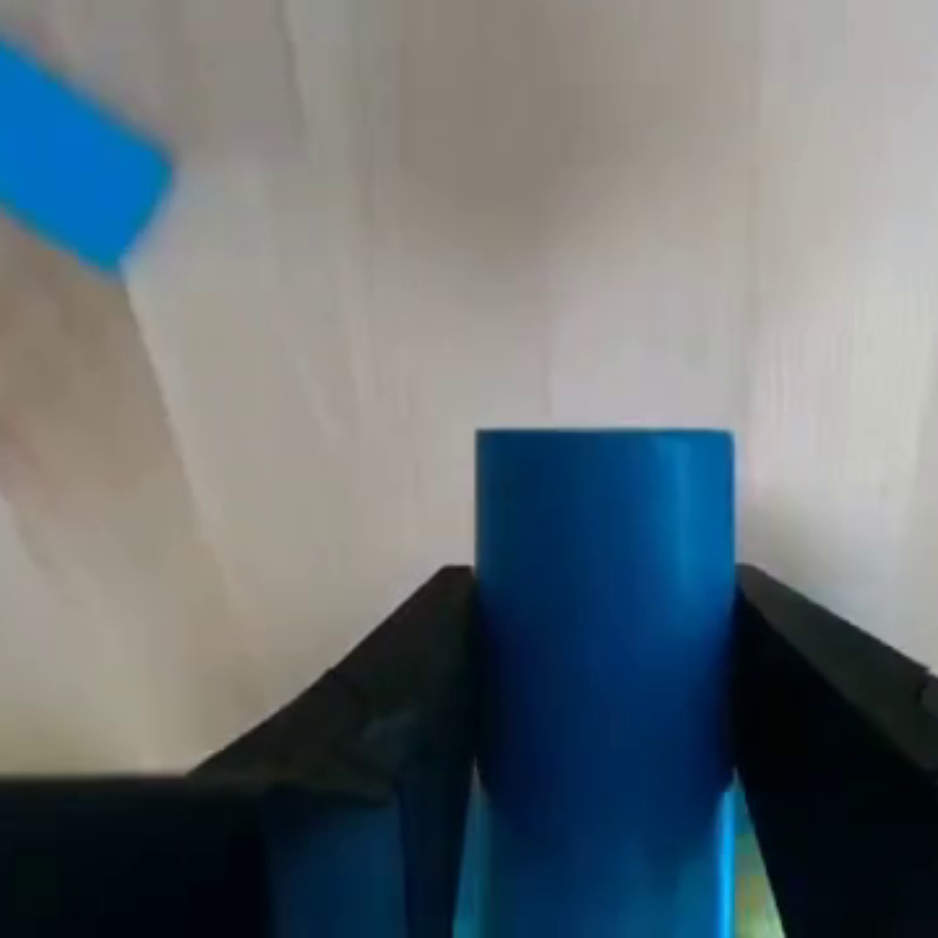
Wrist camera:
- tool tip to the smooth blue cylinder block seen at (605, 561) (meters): 0.027
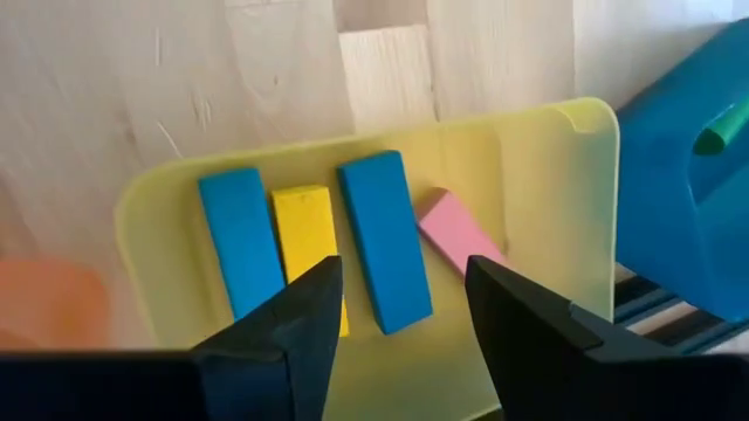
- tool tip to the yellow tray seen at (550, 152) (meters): 0.162
